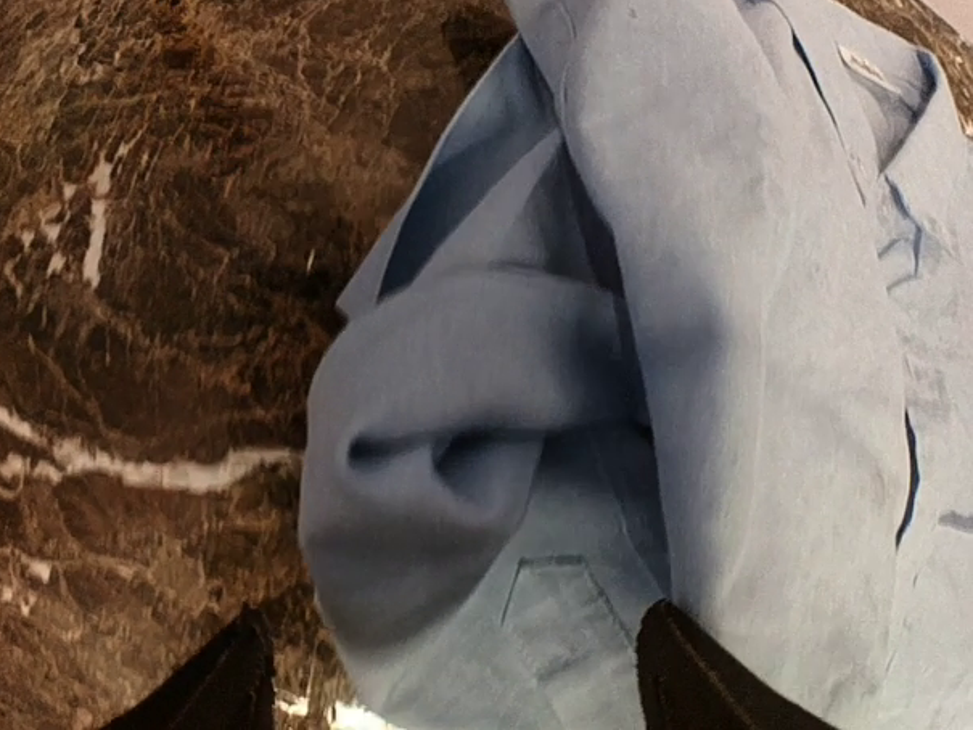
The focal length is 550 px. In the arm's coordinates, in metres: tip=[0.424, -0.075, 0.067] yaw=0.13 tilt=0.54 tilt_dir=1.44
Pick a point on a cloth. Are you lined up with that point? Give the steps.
Cloth: pixel (648, 360)
Where the gripper would land: (445, 608)
Gap right in the picture ≈ 0.035 m
Gap up in the picture ≈ 0.051 m
Picture right, in the arm's axes = (cos(yaw), sin(yaw)) = (cos(0.13), sin(0.13)) = (0.992, 0.130)
Picture up, in the arm's axes = (-sin(yaw), cos(yaw)) = (-0.130, 0.992)
Move = gap right × picture right + gap up × picture up = 0.035 × (0.992, 0.130) + 0.051 × (-0.130, 0.992) = (0.028, 0.055) m
Goal = tip + move = (0.424, -0.075) + (0.028, 0.055) = (0.452, -0.020) m
Length of the move = √(0.028² + 0.055²) = 0.062 m
Lined up (within 0.02 m)? 0.062 ≥ 0.02, so no
